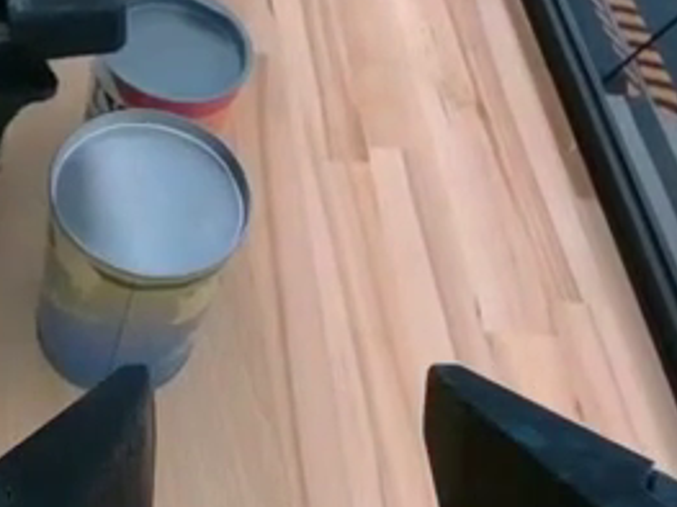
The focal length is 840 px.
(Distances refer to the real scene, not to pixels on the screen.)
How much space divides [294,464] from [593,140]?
31.3 centimetres

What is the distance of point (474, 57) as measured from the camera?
603mm

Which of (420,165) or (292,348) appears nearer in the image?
(292,348)

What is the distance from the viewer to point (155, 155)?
28.5 cm

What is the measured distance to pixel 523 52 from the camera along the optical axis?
624mm

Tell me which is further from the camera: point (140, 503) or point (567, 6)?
point (567, 6)

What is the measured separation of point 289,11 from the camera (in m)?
0.561

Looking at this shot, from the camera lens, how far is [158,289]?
0.264 meters

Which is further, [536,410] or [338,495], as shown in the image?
[338,495]

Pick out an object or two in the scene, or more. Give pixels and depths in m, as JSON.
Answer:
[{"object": "red-sided can", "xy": [173, 47], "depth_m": 0.337}, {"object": "pale-lidded can", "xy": [145, 248], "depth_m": 0.264}]

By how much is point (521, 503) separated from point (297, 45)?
0.492m

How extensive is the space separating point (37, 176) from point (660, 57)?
216.9 centimetres

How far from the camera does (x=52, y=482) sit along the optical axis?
6.9 centimetres

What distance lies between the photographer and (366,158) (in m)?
0.514

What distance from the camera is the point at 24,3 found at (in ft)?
0.683

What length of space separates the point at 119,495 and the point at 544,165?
0.516 metres

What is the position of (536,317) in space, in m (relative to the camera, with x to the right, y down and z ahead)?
(0.111, 0.037, 0.496)

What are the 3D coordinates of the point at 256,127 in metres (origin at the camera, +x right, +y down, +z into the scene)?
(-0.050, -0.075, 0.495)
